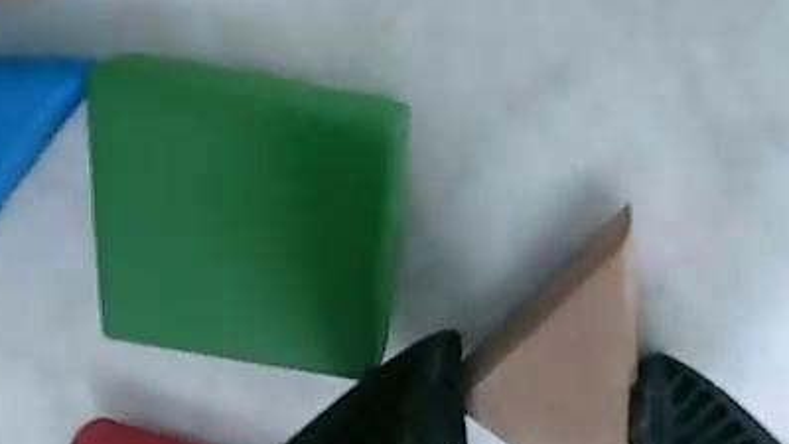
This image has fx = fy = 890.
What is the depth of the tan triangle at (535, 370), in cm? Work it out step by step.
Actual size ~ 2.4 cm
Edge pixels: (466, 370), (636, 370)
Apparent size = 636 - 466 = 170 px
Distance = focal length * actual size / apparent size = 890 * 2.4 / 170 = 12.6 cm
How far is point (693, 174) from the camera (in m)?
0.116
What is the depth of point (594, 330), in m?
0.113
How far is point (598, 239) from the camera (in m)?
0.118
